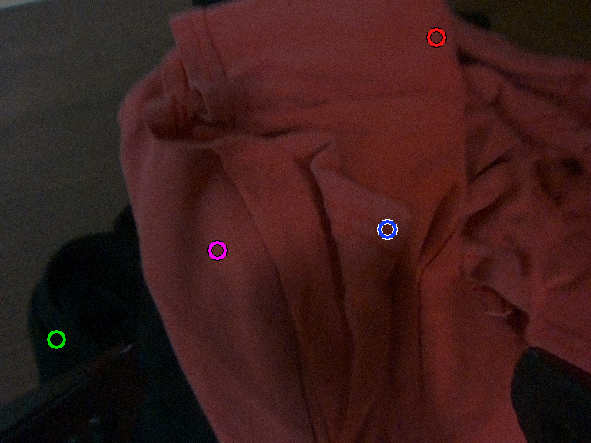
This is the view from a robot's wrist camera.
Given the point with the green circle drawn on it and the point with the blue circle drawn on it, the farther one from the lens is the point with the green circle drawn on it.
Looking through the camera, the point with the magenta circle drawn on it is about 142 millimeters away.
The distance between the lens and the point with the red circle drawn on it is 153 millimeters.
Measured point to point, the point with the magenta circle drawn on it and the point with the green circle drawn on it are 80 millimeters apart.
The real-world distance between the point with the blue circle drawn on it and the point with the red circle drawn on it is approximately 84 millimeters.
